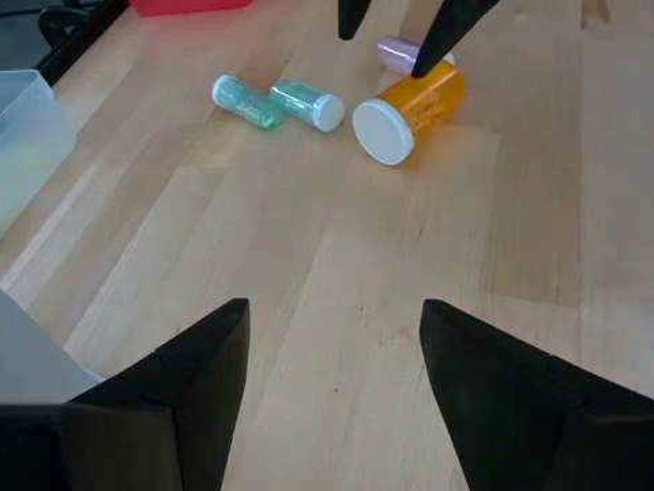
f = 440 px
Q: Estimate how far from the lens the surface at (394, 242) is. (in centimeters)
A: 27 centimeters or so.
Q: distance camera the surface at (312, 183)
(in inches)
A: The surface at (312, 183) sits about 12 inches away.
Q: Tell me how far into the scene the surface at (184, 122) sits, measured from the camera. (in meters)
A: I'd say 0.39 meters.
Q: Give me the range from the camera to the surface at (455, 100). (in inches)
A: 12 inches or so.
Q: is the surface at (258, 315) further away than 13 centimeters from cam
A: yes
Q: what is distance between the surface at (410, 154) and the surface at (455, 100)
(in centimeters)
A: Around 5 centimeters.
